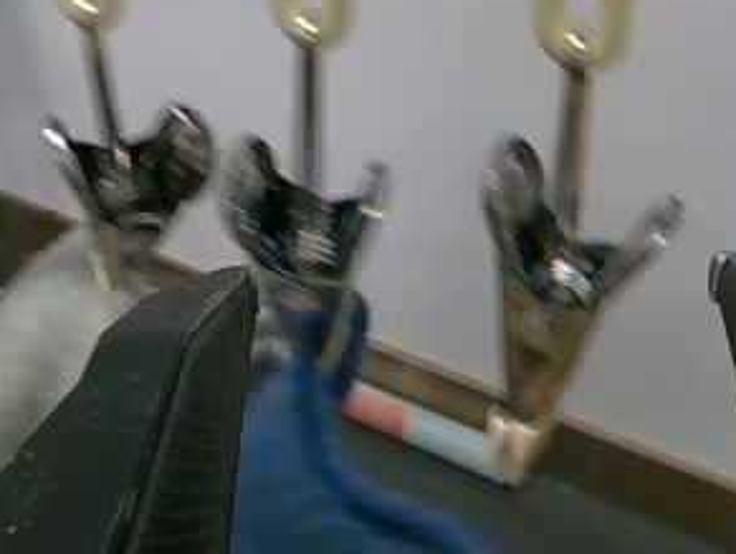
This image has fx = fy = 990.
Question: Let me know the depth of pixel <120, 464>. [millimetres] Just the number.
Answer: 71

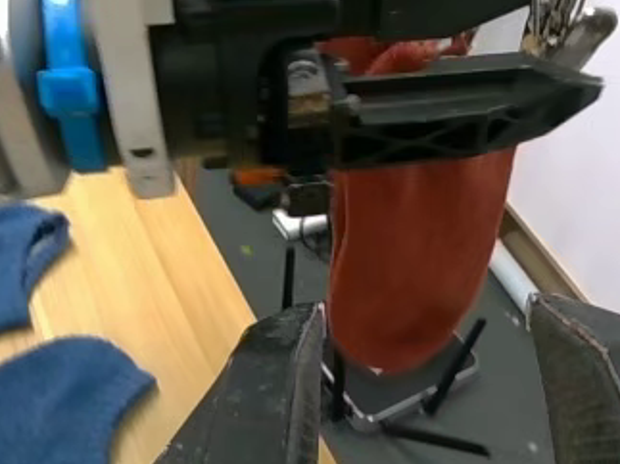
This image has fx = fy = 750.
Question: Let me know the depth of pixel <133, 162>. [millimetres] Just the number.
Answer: 182

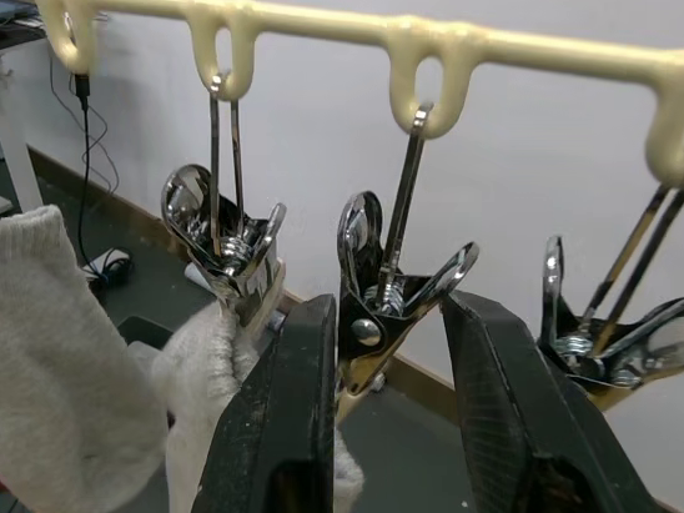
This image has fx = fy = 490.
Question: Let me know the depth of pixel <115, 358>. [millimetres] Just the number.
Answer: 226

